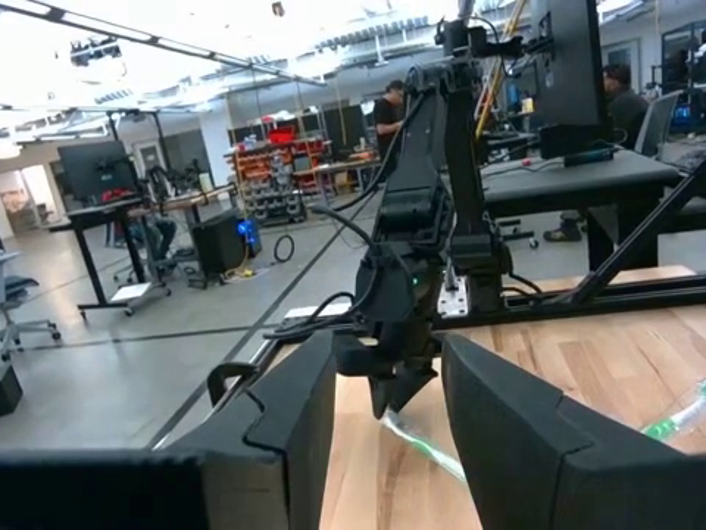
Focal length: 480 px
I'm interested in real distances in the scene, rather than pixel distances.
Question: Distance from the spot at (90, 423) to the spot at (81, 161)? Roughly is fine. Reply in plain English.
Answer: I get 2.1 m.

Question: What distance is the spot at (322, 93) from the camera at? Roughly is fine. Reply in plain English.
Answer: The camera is 4.9 m from the spot at (322, 93).

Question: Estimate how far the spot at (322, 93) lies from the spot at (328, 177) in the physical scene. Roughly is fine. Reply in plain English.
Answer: Somewhere around 0.9 m.

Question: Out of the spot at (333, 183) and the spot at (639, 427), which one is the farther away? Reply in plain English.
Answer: The farther one is the spot at (333, 183).

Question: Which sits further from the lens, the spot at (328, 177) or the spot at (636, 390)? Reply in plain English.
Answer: the spot at (328, 177)

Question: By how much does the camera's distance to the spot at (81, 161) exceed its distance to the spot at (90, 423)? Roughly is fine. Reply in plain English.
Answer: 1.3 m farther.

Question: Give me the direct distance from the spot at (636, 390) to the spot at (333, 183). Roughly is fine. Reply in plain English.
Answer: They're about 4.4 m apart.

